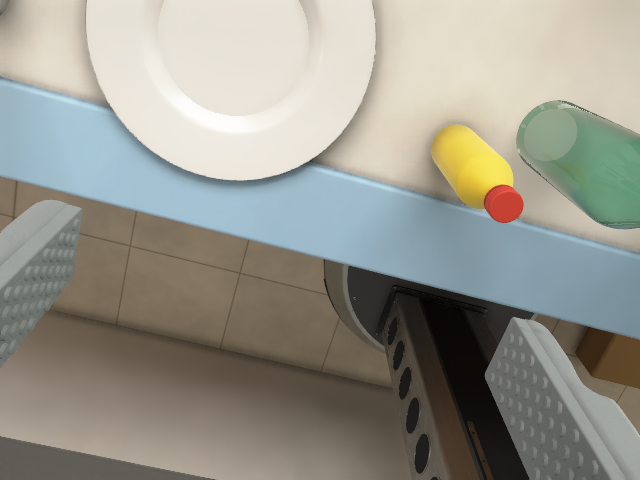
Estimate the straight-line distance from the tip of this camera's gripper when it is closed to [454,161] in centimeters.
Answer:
34.2

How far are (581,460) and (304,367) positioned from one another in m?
1.65

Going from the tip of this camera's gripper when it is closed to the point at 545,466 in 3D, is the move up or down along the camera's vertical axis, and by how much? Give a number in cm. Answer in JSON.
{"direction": "down", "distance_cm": 3.3}

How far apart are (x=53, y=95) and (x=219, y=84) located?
0.14 m

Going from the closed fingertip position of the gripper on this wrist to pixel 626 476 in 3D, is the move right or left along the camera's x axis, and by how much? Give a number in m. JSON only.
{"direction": "right", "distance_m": 0.060}

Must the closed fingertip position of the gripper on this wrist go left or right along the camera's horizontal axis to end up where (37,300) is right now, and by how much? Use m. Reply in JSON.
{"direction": "left", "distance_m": 0.054}

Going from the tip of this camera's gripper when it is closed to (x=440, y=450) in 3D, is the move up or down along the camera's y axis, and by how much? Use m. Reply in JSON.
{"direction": "down", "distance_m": 0.300}

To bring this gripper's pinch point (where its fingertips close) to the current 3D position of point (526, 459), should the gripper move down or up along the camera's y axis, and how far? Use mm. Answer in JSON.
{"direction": "down", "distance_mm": 34}

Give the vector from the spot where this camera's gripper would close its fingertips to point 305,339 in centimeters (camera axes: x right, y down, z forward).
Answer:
(-3.6, 27.0, 153.6)

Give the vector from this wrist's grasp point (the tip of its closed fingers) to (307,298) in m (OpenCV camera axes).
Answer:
(-0.029, 0.147, 1.482)

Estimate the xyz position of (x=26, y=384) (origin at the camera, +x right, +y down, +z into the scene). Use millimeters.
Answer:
(-676, 333, 1359)

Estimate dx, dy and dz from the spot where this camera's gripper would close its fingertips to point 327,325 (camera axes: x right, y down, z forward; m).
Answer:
(0.027, 0.227, 1.518)

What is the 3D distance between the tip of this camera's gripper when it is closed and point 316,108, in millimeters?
386

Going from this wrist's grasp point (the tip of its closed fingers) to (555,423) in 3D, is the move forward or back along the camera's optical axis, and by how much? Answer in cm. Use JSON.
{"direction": "back", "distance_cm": 2.8}

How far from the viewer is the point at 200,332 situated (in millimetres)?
1672

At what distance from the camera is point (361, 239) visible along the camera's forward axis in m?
0.57

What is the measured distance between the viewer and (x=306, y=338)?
5.532 ft

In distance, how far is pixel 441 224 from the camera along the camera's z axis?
56.7 centimetres

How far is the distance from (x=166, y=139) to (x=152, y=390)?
1.08 meters

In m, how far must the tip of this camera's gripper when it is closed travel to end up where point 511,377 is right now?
0.06
